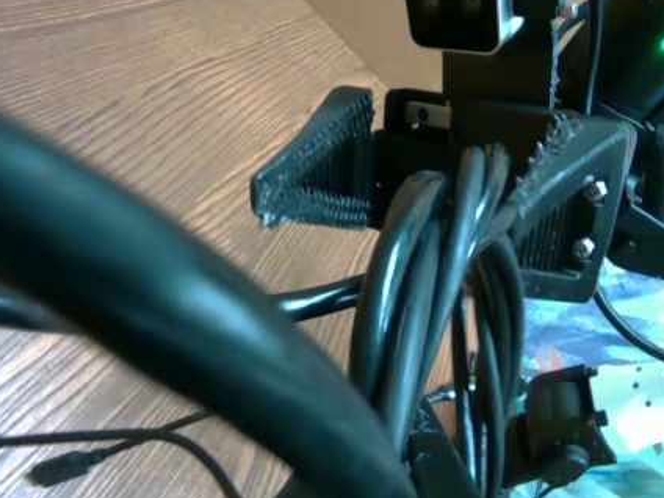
<question>Tell me the distance between the camera and the point at [386, 194]. Measure in inches. Tell me briefly.</question>
<answer>The point at [386, 194] sits 9.6 inches from the camera.</answer>
<question>For this image, is the camera closer to the point at [465, 3] or not, when compared with the point at [158, 18]? Reply YES or NO.</question>
<answer>YES</answer>
<question>Of the two, the point at [212, 85] and the point at [414, 141], which is closest to the camera? Answer in a sentence.</question>
<answer>Of the point at [212, 85] and the point at [414, 141], the camera is closer to the point at [414, 141].</answer>
<question>Which lies at a shorter distance from the camera: the point at [318, 138] or the point at [541, 237]? Answer in a sentence.</question>
<answer>From the camera's viewpoint, the closer of the point at [318, 138] and the point at [541, 237] is the point at [541, 237].</answer>
<question>how far the point at [318, 138] from the point at [414, 141]
Measure in inches. Answer in a sentence.</question>
<answer>The estimated distance from the point at [414, 141] to the point at [318, 138] is 2.0 inches.</answer>
<question>Now find how far the point at [541, 237] is from the point at [386, 194]. Measure in inches. Answer in a sentence.</question>
<answer>Going straight from the point at [386, 194] to the point at [541, 237] covers 3.5 inches.</answer>
